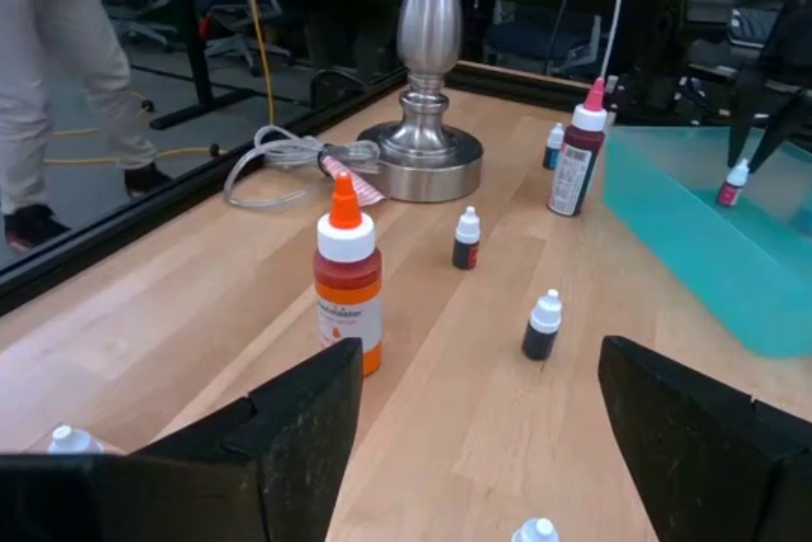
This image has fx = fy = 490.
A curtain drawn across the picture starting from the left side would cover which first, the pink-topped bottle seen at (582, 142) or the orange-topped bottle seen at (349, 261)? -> the orange-topped bottle
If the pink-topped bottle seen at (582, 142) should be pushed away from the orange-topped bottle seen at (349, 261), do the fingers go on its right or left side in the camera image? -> left
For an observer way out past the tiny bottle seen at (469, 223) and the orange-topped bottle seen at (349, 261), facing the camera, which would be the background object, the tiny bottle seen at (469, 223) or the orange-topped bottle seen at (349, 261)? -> the orange-topped bottle
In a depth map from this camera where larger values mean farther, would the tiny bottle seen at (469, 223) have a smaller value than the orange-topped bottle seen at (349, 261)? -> no
